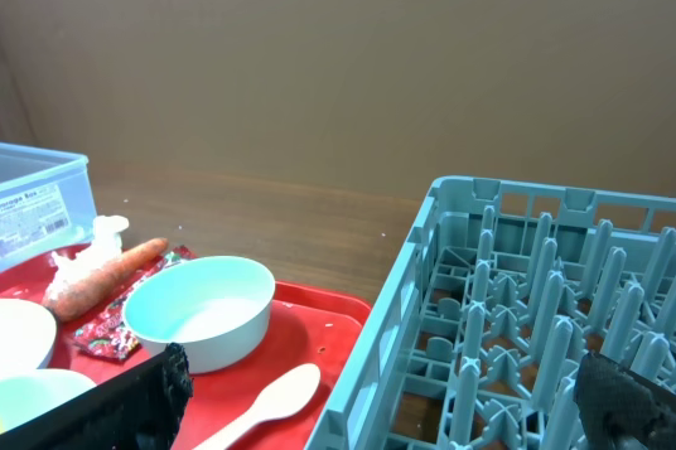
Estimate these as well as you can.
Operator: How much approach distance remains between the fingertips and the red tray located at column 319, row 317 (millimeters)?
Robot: 240
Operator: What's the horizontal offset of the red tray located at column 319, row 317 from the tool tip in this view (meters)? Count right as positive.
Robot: -0.060
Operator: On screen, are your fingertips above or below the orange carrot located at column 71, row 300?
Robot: below
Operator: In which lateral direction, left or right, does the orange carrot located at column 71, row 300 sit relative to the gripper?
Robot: left
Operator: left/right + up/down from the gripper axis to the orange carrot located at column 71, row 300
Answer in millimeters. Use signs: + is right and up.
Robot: (-280, -144)
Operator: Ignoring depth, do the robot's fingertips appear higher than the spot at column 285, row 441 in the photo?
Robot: yes
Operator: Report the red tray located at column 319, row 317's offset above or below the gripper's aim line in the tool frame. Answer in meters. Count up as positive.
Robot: -0.170
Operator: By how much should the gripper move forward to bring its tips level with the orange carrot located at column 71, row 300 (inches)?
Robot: 8.9
